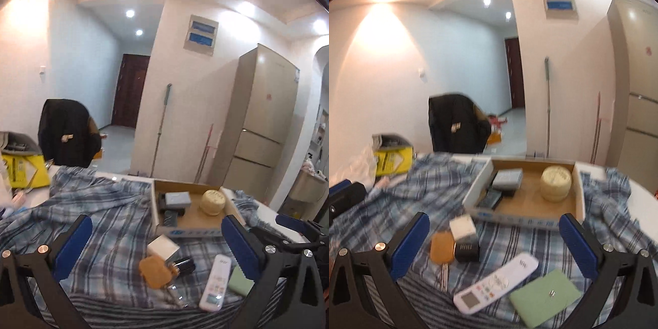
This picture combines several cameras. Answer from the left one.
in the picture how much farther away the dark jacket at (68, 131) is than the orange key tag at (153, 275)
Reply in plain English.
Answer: Close to 97.9 cm.
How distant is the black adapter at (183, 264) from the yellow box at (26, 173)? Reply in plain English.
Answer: Roughly 50.4 cm in a straight line.
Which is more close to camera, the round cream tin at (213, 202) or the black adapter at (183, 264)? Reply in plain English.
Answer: Looks like the black adapter.
